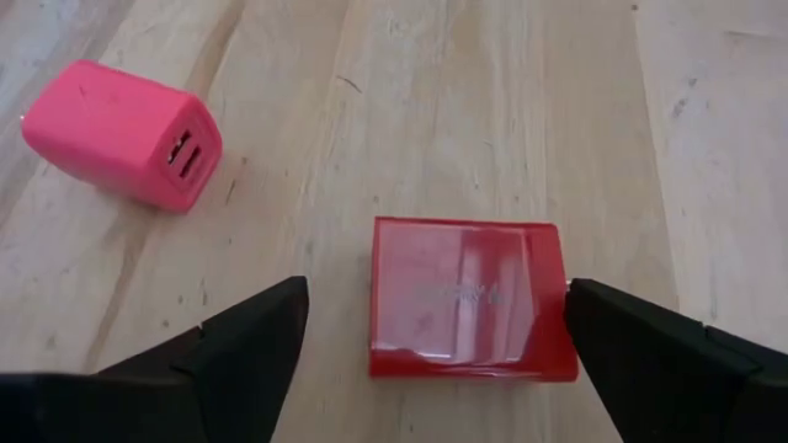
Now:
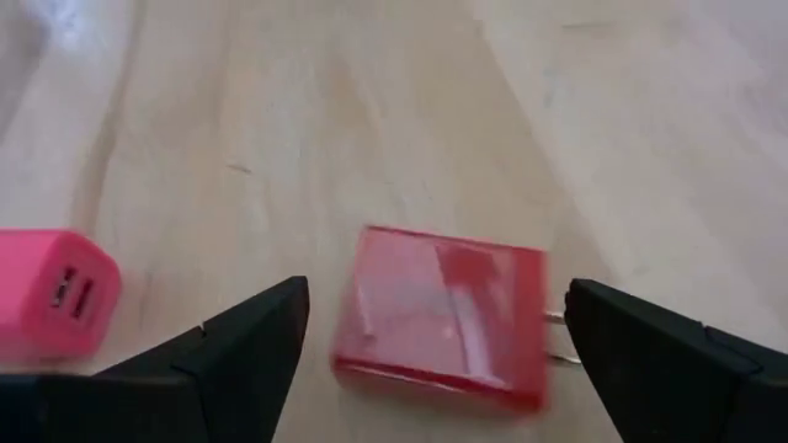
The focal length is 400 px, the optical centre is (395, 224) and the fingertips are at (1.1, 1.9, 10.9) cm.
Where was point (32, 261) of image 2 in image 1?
[164, 118]
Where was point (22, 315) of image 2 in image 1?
[148, 164]
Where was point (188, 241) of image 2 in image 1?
[286, 140]
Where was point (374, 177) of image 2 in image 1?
[477, 134]
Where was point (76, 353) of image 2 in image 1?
[175, 209]
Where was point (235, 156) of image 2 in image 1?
[348, 70]
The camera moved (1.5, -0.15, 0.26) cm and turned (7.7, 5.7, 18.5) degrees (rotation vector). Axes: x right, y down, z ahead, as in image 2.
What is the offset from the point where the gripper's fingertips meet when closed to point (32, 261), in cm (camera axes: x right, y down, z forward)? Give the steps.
Match in image 1: (164, 118)
Lens distortion: small
Corrected for the turn = (164, 118) rotated by (-7.7, -5.7, -18.5) degrees = (97, 256)
Parallax in x = 97 - 32 = 65 px
Pixels from centre = 97 - 395 = -298 px
Depth = (focal length · move right - pixels from centre · move ahead) / parallax = (400 · 1.5 - (-298) · 0.26) / 65 = (600 - (-77.48)) / 65 = 677.48 / 65 = 10.4 cm
Right of the camera ≈ -9.6 cm
Down from the camera ≈ 1.0 cm
From the fingertips = (right, down, depth) - fingertips = (-9.6, 1.0, 10.4) - (1.1, 1.9, 10.9) = (-10.7, -0.9, -0.5) cm
If I closed now, would that point be between the fingertips? no
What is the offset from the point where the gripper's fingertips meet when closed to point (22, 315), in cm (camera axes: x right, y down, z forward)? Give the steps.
Match in image 1: (148, 164)
Lens distortion: small
Corrected for the turn = (148, 164) rotated by (-7.7, -5.7, -18.5) degrees = (91, 309)
Parallax in x = 91 - 22 = 69 px
Pixels from centre = 91 - 395 = -304 px
Depth = (focal length · move right - pixels from centre · move ahead) / parallax = (400 · 1.5 - (-304) · 0.26) / 69 = (600 - (-79.04)) / 69 = 679.04 / 69 = 9.8 cm
Right of the camera = (x - centre x) · depth / focal length = (22 - 395) · 9.8 / 400 = -9.1 cm
Down from the camera = (y - centre y) · depth / focal length = (315 - 224) · 9.8 / 400 = 2.2 cm
From the fingertips = (right, down, depth) - fingertips = (-9.1, 2.2, 9.8) - (1.1, 1.9, 10.9) = (-10.2, 0.3, -1.1) cm
If I closed now, would that point be between the fingertips? no
